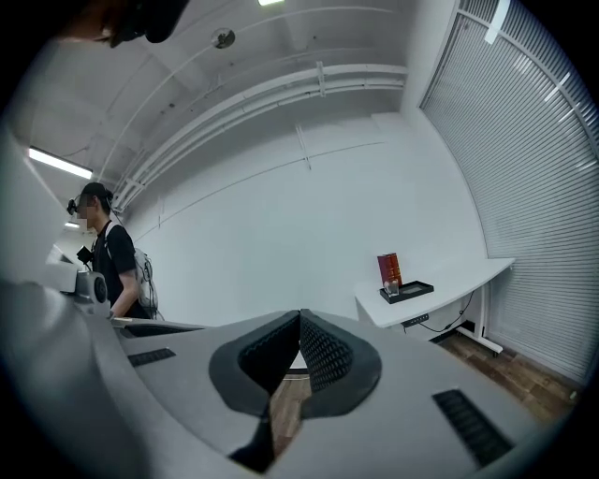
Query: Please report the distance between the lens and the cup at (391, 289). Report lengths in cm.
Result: It's roughly 76 centimeters from the lens.
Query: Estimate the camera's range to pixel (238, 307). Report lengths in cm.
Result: The depth is 129 centimeters.
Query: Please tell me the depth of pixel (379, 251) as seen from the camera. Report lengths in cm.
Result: 110 centimeters or so.
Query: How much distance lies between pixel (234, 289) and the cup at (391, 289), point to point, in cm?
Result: approx 137 centimeters
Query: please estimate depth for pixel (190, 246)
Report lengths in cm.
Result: About 150 centimeters.
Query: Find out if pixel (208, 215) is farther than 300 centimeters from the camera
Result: no
